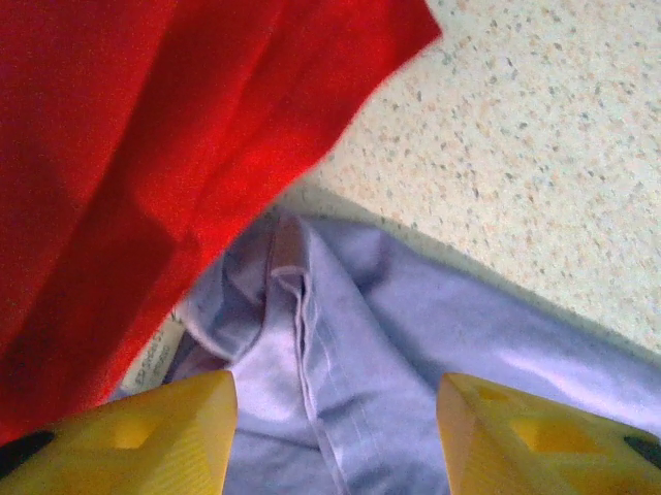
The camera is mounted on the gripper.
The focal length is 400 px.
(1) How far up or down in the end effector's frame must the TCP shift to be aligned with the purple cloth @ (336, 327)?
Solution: 3.8 cm down
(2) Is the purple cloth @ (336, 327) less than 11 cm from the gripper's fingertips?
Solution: Yep
